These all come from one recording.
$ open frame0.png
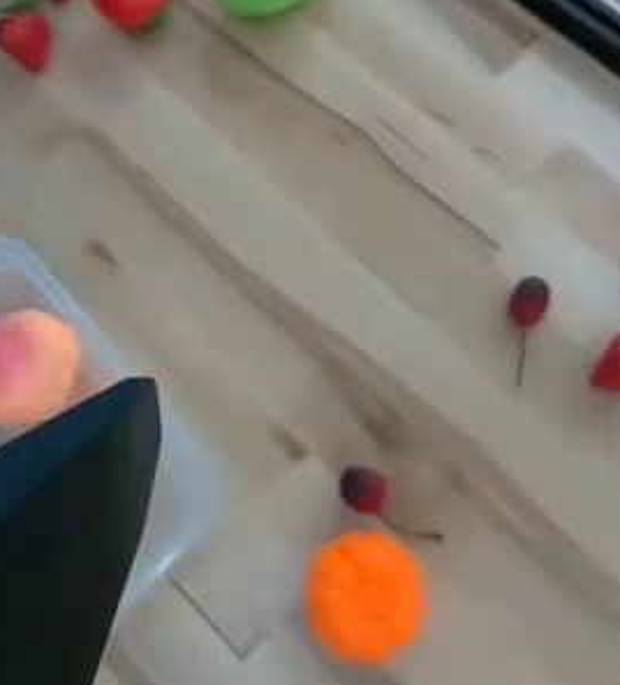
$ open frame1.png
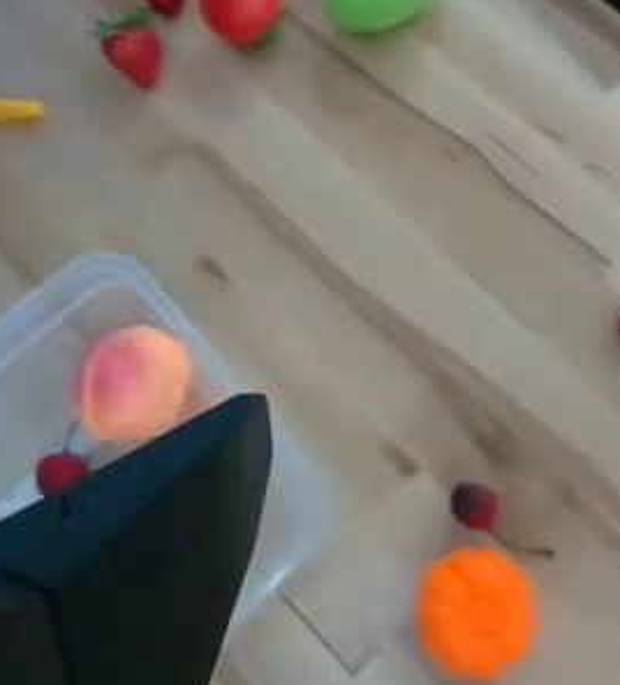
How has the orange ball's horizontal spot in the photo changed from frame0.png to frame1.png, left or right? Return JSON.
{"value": "right"}
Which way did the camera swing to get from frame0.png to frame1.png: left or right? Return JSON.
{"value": "left"}
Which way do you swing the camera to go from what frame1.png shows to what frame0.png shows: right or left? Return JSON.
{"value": "right"}
